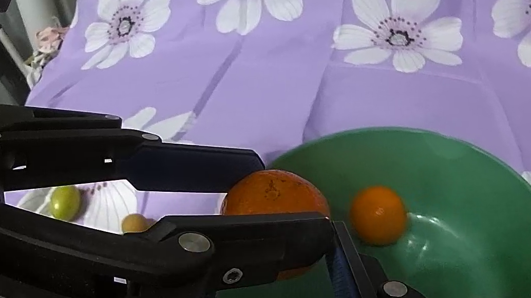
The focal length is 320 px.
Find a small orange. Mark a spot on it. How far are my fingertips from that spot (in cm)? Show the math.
Where the fingertips would meet: pixel (277, 235), depth ≈ 12.9 cm
Small orange: pixel (378, 215), depth ≈ 21.4 cm
Forward = object depth - fingertip depth = 21.4 - 12.9 = 8.5 cm
Right of the fingertips ≈ 7.2 cm
Down from the fingertips ≈ 1.2 cm
Total distance = √(forward² + right² + down²) = √(8.5² + 7.2² + 1.2²) = 11.2 cm
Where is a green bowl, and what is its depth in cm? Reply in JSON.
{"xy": [508, 258], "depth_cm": 16.6}
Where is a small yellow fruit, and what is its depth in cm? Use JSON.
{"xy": [134, 223], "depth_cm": 25.3}
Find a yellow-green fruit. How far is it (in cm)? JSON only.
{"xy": [65, 201], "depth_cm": 27.8}
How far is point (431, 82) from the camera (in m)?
0.40
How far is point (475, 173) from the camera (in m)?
0.20
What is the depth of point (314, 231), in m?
0.09
